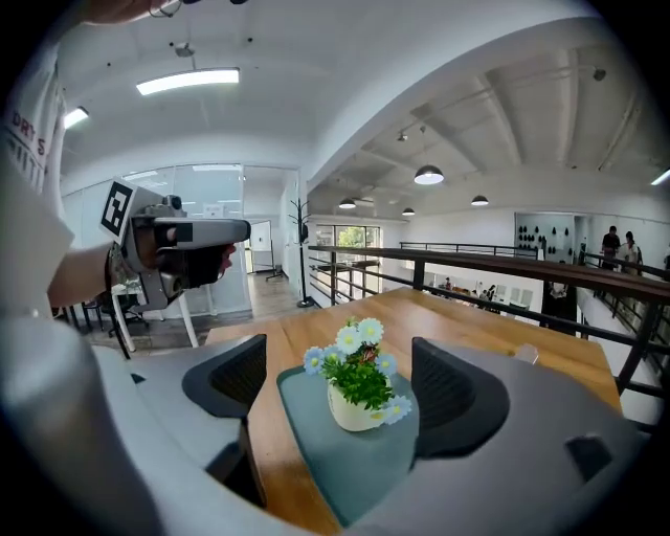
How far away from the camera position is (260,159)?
208.5 cm

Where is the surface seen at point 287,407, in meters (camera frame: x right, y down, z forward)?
(-0.088, 0.252, 0.218)

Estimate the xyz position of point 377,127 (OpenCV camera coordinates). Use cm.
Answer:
(36.5, -125.7, 114.7)

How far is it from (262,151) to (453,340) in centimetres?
306.1

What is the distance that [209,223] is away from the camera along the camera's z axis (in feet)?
0.42

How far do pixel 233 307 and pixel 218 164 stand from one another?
2256 millimetres

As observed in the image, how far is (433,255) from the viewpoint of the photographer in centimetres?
83.2

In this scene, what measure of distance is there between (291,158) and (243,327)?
2740 millimetres

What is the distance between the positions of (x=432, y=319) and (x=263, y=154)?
2.94 metres

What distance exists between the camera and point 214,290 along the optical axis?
2083 mm

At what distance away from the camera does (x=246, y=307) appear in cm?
236.9

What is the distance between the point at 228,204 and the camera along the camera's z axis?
204.5 cm

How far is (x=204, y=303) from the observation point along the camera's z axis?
2.02 metres

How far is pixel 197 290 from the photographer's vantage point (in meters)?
1.95

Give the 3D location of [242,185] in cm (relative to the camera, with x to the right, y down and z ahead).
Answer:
(-146.8, -123.6, 209.4)

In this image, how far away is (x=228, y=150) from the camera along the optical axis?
182.4 cm
